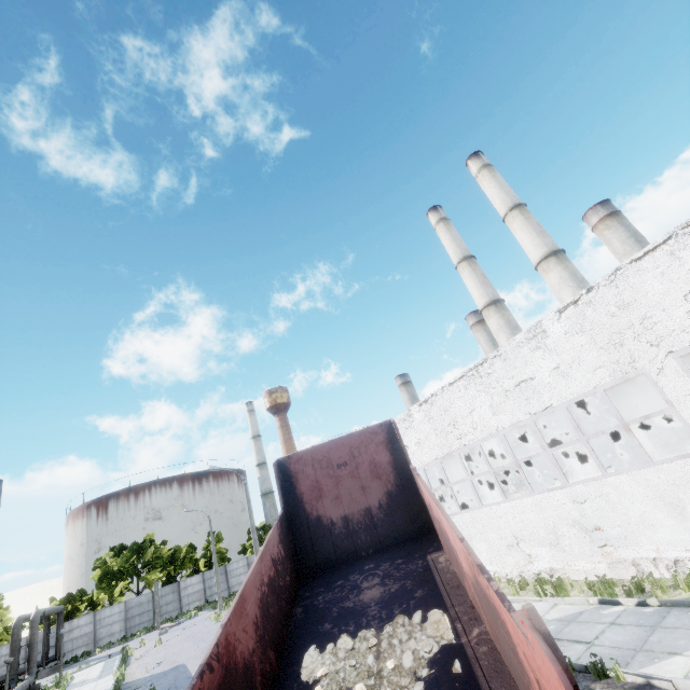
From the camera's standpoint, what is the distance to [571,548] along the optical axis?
11.6 metres

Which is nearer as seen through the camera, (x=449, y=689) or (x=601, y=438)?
(x=449, y=689)

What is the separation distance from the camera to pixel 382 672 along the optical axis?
4.32m

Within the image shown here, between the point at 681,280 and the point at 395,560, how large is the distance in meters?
10.1

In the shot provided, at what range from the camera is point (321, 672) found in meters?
4.58

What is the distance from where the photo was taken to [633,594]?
913cm

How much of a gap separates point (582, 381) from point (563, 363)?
0.79 m

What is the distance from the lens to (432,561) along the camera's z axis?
6273 mm

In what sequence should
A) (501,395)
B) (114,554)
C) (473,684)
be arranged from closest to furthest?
(473,684) → (501,395) → (114,554)

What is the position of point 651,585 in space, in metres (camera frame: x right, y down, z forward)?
(7.86, 6.17, 8.84)

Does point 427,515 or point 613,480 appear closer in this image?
point 427,515

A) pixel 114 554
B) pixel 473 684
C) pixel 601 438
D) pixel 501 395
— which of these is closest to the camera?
pixel 473 684

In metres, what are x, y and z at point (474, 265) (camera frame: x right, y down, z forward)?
(14.11, -8.61, 37.47)

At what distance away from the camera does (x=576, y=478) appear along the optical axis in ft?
57.2

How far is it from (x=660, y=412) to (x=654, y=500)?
2.52 m

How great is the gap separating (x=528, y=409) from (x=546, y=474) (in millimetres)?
15209

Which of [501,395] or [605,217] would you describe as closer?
[501,395]

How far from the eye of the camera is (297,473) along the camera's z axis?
831 centimetres

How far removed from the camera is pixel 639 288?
981 cm

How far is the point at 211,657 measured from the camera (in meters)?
3.66

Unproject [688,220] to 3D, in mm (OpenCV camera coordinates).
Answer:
(8880, -3220, 8922)

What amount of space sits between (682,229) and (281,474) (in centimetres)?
1208

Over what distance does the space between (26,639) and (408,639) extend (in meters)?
53.8
